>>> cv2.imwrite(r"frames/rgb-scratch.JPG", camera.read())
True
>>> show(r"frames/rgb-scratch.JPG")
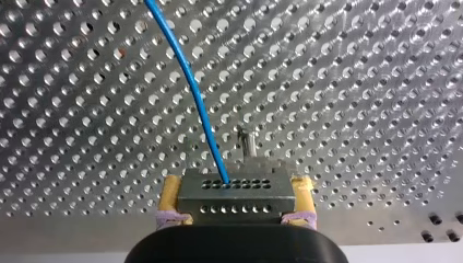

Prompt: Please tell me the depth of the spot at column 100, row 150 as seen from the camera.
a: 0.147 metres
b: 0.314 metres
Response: b

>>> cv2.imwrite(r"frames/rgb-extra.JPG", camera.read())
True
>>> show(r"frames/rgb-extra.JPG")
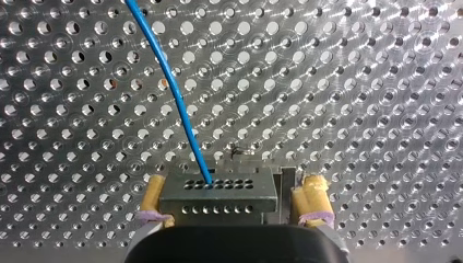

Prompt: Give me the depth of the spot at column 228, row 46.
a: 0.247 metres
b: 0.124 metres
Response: a

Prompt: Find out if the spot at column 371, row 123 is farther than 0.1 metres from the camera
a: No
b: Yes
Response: b

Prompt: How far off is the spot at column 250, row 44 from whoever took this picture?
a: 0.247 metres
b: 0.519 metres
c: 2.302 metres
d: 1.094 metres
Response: a

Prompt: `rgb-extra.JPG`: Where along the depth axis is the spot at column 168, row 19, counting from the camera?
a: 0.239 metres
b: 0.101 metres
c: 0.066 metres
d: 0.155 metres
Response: a

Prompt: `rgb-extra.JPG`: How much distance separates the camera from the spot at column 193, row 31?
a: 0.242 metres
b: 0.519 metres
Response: a

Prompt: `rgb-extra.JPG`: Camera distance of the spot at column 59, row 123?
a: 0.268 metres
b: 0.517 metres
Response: a

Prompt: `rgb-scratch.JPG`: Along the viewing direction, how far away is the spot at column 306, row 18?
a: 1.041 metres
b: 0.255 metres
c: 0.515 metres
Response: b

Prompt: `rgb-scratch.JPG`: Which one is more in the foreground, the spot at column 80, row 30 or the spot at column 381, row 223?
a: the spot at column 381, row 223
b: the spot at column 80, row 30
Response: b

